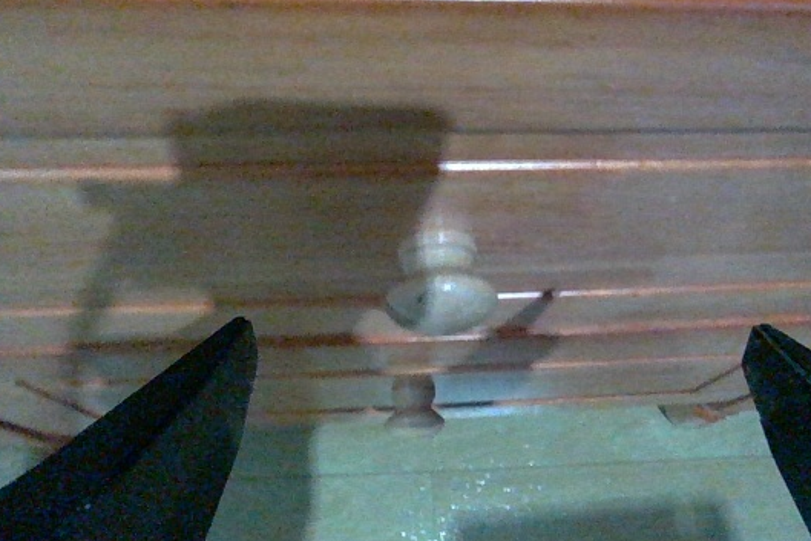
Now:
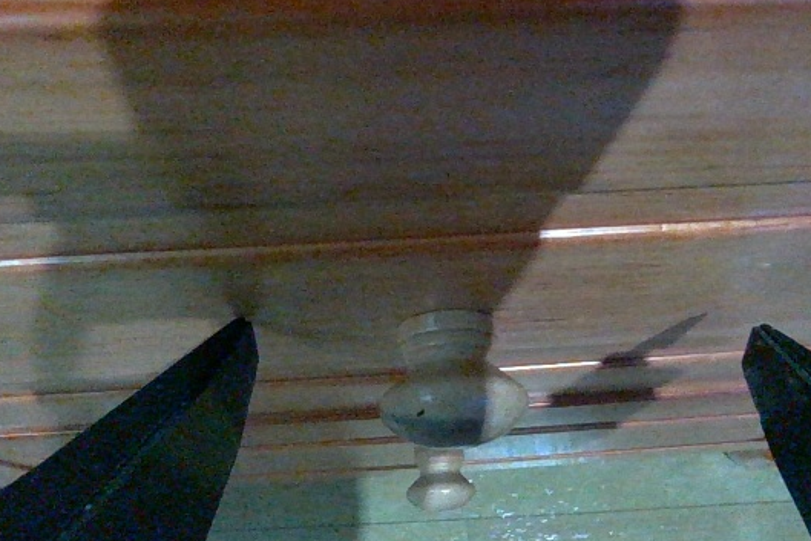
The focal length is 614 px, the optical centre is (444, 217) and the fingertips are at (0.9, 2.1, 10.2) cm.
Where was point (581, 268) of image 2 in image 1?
[538, 195]
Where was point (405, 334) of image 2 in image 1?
[400, 250]
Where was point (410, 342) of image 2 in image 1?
[405, 255]
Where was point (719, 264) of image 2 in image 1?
[641, 197]
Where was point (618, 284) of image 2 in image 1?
[567, 211]
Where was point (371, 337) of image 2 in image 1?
[369, 254]
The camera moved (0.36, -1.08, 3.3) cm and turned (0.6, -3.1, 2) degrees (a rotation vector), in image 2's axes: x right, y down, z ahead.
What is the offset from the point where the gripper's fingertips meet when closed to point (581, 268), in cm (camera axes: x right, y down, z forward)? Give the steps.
Same point in image 1: (538, 195)
Lens distortion: small
With the camera's turn undone = (538, 195) rotated by (-0.6, 3.1, -2) degrees = (572, 197)
Shift in y = 197 - 268 = -71 px
Pixels from centre = 197 - 217 = -20 px
Depth = (focal length * move down - pixels from centre * move ahead) / shift = (614 * (-1.08) - (-20) * 3.3) / (-71) = (-663.12 - (-66)) / (-71) = -597.12 / (-71) = 8.4 cm
Right of the camera = (x - centre x) * depth / focal length = (581 - 444) * 8.4 / 614 = 1.9 cm
Down from the camera = (y - centre y) * depth / focal length = (268 - 217) * 8.4 / 614 = 0.7 cm
Offset = (right, down, depth) - fingertips = (1.9, 0.7, 8.4) - (0.9, 2.1, 10.2) = (1.0, -1.4, -1.8) cm
Between the fingers? no
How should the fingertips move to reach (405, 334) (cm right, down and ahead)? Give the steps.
Same point in image 1: (400, 250)
Lens distortion: small
With the camera's turn undone = (400, 250) rotated by (-0.6, 3.1, -2) degrees = (435, 257)
Shift in y = 257 - 334 = -77 px
Pixels from centre = 257 - 217 = 40 px
Depth = (focal length * move down - pixels from centre * move ahead) / shift = (614 * (-1.08) - 40 * 3.3) / (-77) = (-663.12 - 132) / (-77) = -795.12 / (-77) = 10.3 cm
Right of the camera = (x - centre x) * depth / focal length = (405 - 444) * 10.3 / 614 = -0.7 cm
Down from the camera = (y - centre y) * depth / focal length = (334 - 217) * 10.3 / 614 = 2.0 cm
Offset = (right, down, depth) - fingertips = (-0.7, 2.0, 10.3) - (0.9, 2.1, 10.2) = (-1.6, -0.1, 0.1) cm
Between the fingers? yes
